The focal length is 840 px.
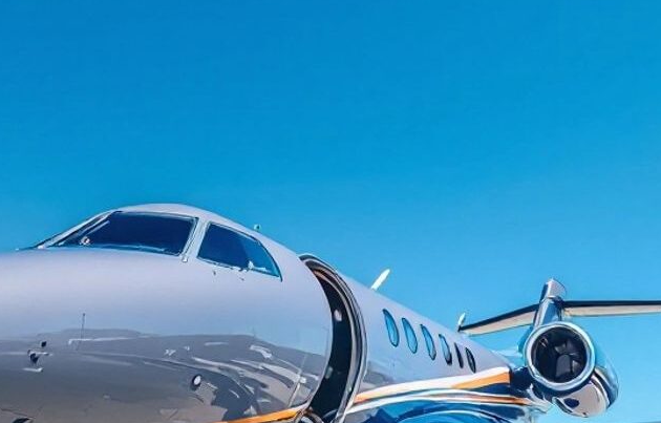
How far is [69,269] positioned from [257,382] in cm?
243

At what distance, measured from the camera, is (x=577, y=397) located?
16622mm

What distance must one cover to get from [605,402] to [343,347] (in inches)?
327

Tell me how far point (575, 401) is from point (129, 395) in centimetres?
1225

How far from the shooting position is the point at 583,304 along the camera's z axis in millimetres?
20864

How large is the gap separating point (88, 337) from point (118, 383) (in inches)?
20.0

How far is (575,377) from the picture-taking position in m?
16.1

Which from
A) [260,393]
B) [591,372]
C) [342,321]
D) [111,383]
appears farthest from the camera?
[591,372]

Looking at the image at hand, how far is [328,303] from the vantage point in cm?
1031

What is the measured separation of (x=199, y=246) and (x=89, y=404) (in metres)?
1.97

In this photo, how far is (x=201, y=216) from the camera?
8427mm

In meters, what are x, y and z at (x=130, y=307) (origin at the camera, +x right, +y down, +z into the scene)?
(-1.61, 0.77, 6.76)

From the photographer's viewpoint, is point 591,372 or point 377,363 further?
point 591,372

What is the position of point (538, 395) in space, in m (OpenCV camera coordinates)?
(4.16, 3.67, 16.62)

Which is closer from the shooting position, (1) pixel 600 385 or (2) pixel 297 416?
(2) pixel 297 416

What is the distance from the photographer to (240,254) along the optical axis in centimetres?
852

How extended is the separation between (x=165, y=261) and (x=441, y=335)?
769 cm

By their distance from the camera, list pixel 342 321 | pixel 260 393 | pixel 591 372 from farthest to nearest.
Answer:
pixel 591 372
pixel 342 321
pixel 260 393

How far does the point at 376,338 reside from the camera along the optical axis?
11.3 m

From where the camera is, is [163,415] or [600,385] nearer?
[163,415]

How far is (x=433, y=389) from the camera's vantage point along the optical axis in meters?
12.9

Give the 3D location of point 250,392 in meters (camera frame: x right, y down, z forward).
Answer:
(-0.78, 1.76, 8.14)

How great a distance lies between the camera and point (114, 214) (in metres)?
8.04
